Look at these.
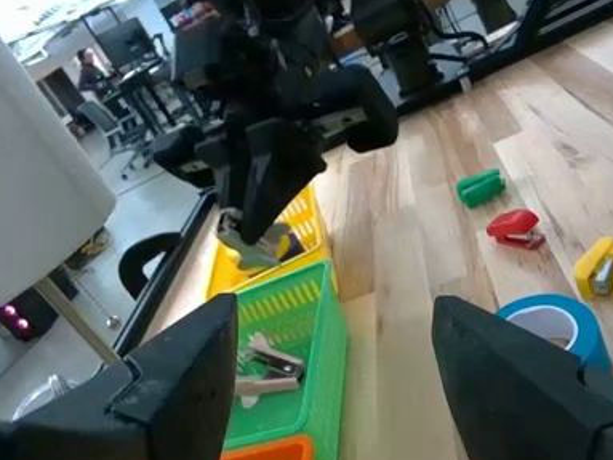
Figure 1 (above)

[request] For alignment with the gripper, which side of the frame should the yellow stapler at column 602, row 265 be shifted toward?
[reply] left
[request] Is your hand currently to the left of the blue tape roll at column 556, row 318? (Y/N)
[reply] Y
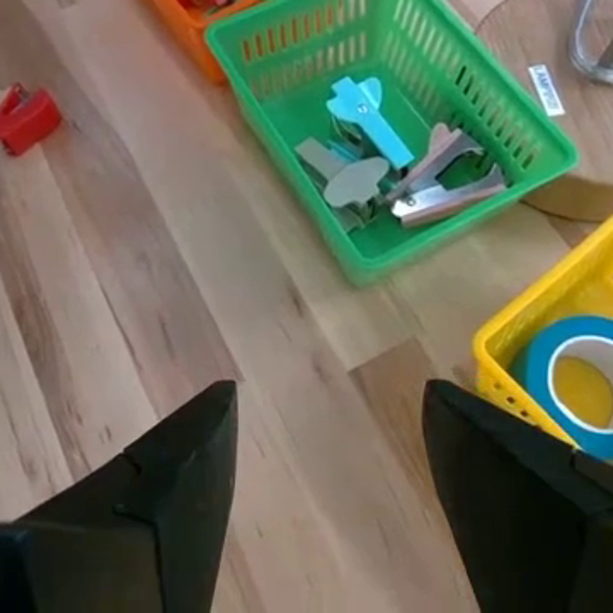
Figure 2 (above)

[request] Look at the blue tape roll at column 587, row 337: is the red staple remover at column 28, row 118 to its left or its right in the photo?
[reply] left
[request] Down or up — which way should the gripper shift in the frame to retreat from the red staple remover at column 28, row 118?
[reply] down
